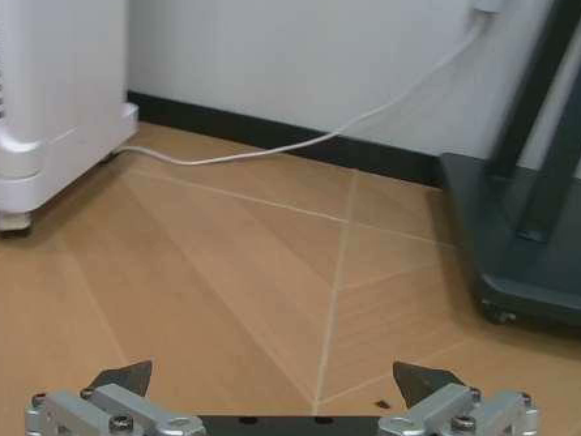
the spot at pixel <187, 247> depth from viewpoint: 26.6 inches
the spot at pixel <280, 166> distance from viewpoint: 38.0 inches
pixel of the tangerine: can't see any tangerine
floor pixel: <227, 278>
